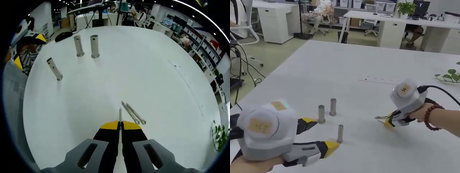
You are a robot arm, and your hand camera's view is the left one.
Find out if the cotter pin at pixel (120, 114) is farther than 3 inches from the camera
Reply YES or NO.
YES.
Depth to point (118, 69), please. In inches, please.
Roughly 7.4 inches.
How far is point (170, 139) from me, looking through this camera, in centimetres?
The camera is 11.1 centimetres from point (170, 139).
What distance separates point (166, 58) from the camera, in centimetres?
Approximately 26.8 centimetres.
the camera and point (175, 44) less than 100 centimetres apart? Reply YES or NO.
YES.
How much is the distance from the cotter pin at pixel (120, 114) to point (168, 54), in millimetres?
Around 369 millimetres, point to point.
